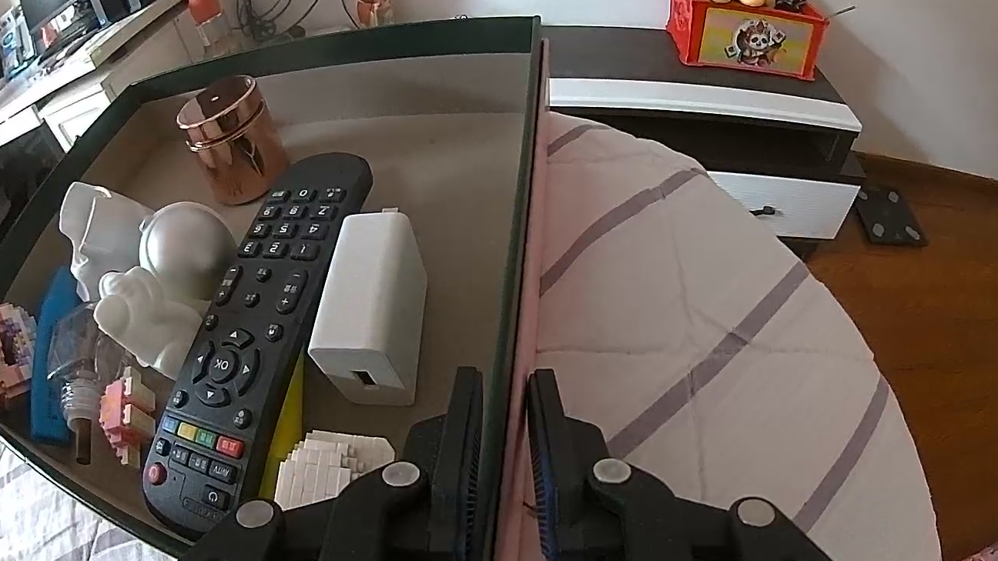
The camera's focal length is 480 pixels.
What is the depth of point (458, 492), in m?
0.074
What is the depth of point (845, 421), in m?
0.122
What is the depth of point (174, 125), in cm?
25.8
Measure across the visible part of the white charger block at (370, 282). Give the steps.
Physical span ≈ 5.8 cm
Endpoints: (358, 402), (378, 213)
Apparent span = √((378 − 358)² + (402 − 213)²) = 190 px
